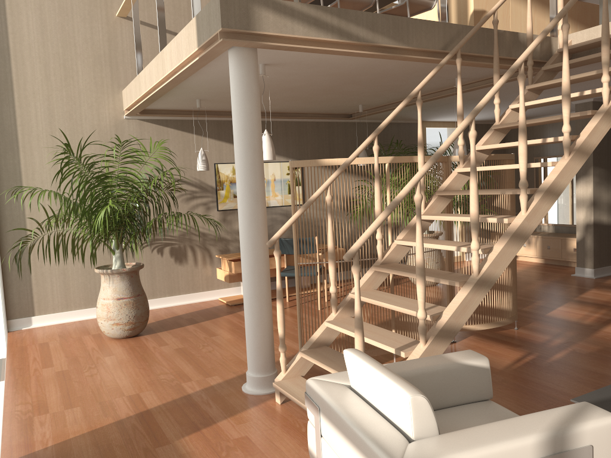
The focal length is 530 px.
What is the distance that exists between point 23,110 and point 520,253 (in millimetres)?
7542

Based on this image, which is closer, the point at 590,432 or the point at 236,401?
the point at 590,432

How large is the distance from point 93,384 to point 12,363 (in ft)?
3.86

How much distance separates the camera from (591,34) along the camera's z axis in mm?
4637

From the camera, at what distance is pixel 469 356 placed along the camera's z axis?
8.49 feet

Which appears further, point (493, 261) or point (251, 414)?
point (251, 414)

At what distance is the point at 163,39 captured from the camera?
4.73 metres

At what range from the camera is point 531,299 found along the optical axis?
20.1 feet

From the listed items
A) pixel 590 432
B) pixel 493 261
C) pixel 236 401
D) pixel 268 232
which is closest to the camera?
pixel 590 432

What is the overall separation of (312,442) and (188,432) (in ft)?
3.72

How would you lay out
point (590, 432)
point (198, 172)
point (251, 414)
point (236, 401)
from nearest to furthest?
point (590, 432)
point (251, 414)
point (236, 401)
point (198, 172)

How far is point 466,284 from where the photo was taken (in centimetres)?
310

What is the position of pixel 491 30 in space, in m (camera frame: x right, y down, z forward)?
(1.59, -1.69, 4.50)

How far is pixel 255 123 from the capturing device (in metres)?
3.64

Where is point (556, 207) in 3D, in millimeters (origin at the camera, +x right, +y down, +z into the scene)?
(4168, -362, 8789)

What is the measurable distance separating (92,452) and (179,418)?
558 millimetres

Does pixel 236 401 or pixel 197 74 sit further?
pixel 197 74

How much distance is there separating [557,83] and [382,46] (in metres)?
1.51

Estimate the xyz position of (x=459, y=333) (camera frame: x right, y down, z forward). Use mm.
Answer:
(1442, 977, 4965)

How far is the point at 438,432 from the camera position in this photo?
1847 millimetres

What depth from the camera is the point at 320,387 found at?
2.29m

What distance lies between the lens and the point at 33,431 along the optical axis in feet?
10.9

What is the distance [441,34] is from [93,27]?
4.16m
